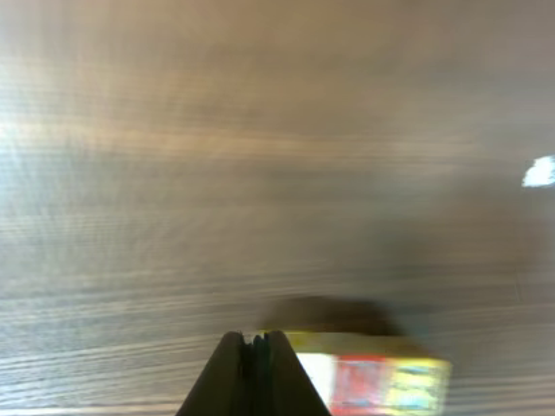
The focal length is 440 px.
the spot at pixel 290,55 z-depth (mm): 209
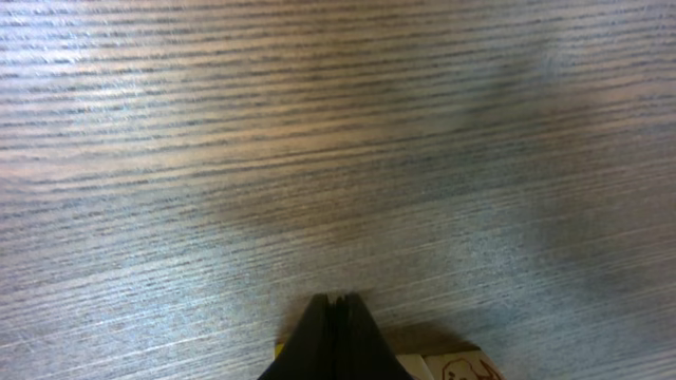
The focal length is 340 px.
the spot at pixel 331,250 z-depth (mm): 116
